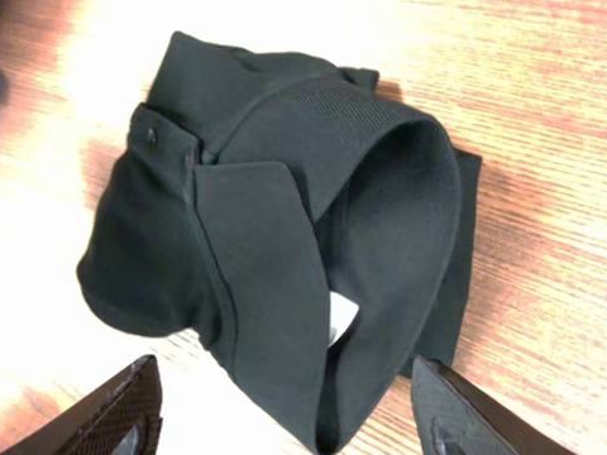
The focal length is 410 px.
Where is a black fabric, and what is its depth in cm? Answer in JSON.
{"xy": [281, 201], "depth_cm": 20.8}
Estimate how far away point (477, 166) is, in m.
0.206
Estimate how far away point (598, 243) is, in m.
0.191
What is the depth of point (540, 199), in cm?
20.0
